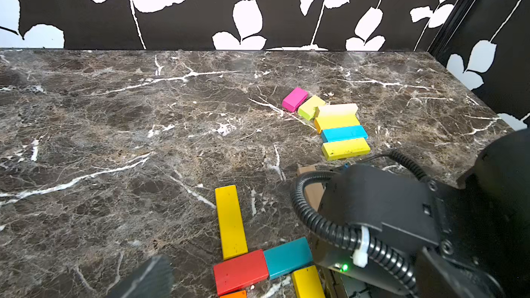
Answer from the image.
How long is the red block located at <244, 270> at its longest point? Round it.
roughly 6 centimetres
